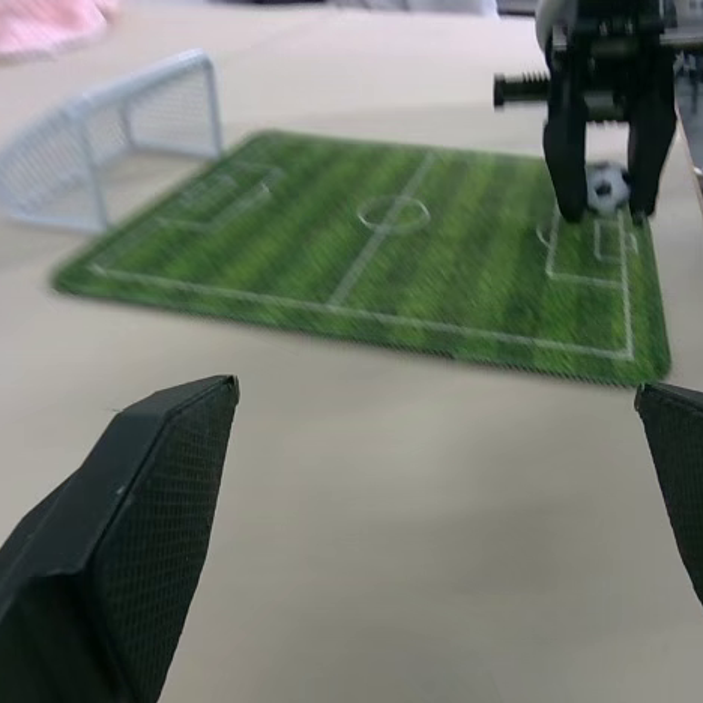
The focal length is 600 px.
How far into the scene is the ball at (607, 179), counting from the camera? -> Roughly 24.8 centimetres.
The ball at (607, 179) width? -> Looks like 1.7 centimetres.
